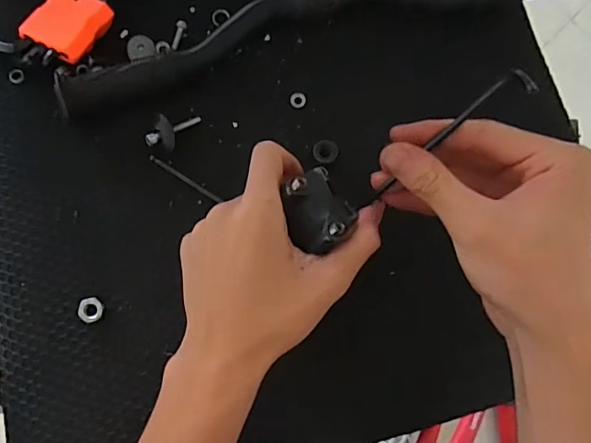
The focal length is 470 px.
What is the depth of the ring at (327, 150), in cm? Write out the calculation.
Opposite edges: (312, 151), (338, 151)
Real span: about 2.0 cm
Span in pixels = 338 - 312 = 26 px
Depth = focal length * real span / span in pixels = 470 * 2.0 / 26 = 36.2 cm
